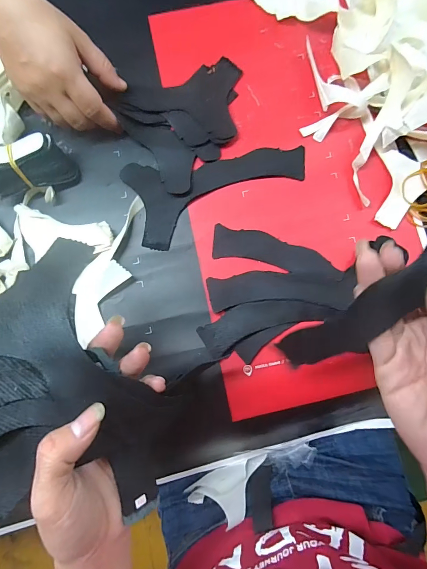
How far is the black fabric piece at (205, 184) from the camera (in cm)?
34.0
